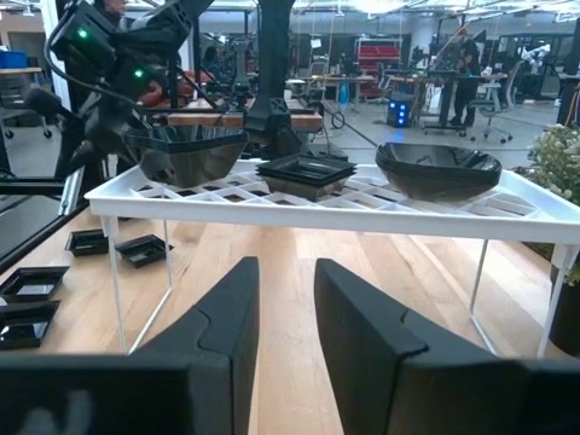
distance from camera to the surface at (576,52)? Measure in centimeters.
Depth: 374.5 cm.
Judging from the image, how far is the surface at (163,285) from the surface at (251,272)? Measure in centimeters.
About 38.7 cm apart.
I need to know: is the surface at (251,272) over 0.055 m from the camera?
Yes
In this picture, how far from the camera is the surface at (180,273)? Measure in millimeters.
Around 475 mm.
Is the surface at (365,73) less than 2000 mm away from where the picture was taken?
No
